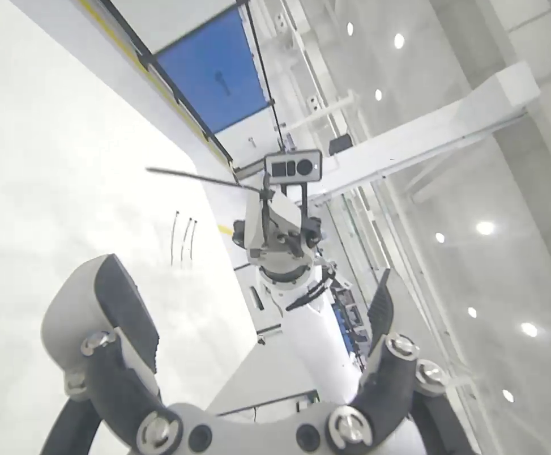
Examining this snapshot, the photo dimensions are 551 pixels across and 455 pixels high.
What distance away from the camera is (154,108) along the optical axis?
1.960 metres

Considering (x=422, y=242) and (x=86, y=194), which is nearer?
(x=86, y=194)

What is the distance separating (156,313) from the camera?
1.123ft

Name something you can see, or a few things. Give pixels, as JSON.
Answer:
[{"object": "thin black plastic zip tie", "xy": [189, 175]}]

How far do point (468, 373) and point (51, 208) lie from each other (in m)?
5.786

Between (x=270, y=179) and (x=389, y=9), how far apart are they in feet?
14.993

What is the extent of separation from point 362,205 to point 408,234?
1.017 m

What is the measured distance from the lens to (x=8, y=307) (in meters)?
0.177

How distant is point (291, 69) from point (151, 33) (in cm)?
378.6

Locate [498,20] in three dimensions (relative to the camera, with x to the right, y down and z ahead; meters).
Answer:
(1.884, -1.749, 2.433)

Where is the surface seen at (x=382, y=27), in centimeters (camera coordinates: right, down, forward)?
(144.0, -271.0, 390.9)

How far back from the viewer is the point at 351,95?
4.779m

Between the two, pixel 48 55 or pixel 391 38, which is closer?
pixel 48 55

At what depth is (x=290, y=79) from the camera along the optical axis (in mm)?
5099

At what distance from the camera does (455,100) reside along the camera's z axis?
320.5cm

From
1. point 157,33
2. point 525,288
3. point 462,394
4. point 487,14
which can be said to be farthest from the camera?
point 462,394

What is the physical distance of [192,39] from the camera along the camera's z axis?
81.08 inches

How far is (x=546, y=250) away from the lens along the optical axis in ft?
8.769
